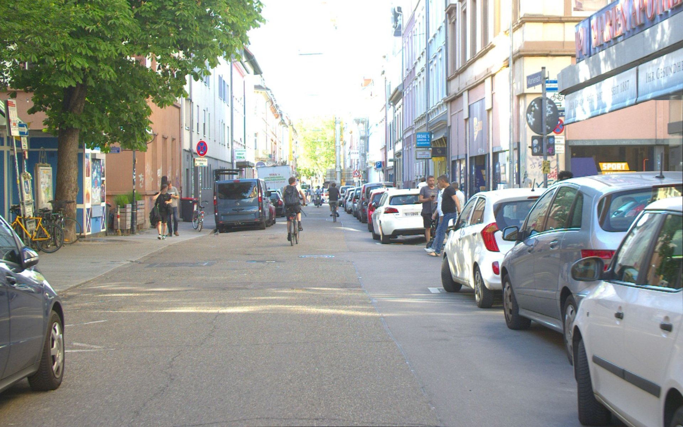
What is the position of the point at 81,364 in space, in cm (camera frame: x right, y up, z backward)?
(-225, -135, -1066)

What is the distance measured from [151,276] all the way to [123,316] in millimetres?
6737

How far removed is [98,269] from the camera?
75.3 feet

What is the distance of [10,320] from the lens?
7.47m

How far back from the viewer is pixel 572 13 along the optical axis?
32426 millimetres

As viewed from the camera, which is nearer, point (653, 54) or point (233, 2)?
point (653, 54)

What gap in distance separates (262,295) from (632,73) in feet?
19.5

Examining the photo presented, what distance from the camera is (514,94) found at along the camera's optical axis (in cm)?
3605

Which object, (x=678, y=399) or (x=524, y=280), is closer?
(x=678, y=399)

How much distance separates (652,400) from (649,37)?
10019 mm

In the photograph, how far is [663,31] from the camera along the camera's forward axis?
14.4 metres

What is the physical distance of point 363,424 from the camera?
7765mm

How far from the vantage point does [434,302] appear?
52.9ft

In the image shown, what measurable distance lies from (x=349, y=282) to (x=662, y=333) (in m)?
13.7

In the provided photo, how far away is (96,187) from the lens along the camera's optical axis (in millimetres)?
34621

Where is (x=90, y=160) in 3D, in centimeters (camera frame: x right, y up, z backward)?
(-705, 137, -3455)

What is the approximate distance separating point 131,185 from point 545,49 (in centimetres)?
1788

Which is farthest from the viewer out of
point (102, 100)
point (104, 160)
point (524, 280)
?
point (104, 160)

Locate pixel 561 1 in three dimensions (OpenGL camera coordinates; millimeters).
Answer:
(5918, 5479, -32438)

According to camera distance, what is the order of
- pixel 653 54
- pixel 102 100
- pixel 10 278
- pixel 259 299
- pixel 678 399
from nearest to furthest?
pixel 678 399 → pixel 10 278 → pixel 653 54 → pixel 259 299 → pixel 102 100

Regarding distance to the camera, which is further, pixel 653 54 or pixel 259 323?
pixel 653 54

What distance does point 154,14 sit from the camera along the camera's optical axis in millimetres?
27339

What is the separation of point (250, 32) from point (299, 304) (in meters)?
15.2
